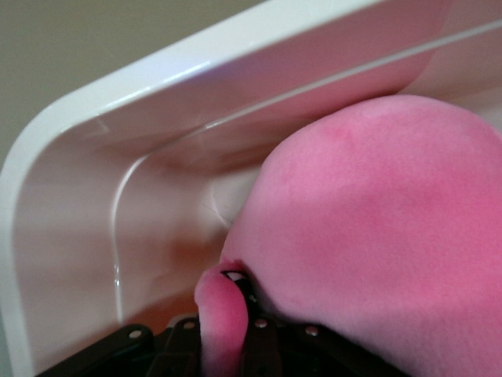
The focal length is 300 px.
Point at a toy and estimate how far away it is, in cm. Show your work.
Location: (376, 228)
Opposite edges: (348, 107), (348, 338)
Size in the image = 338 - 107 = 231 px
Actual size ≈ 8.8 cm
Distance = focal length × actual size / size in the image = 300 × 8.8 / 231 = 11.4 cm
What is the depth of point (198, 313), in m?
0.124
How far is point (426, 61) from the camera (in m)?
0.103
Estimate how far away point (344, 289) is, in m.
0.106
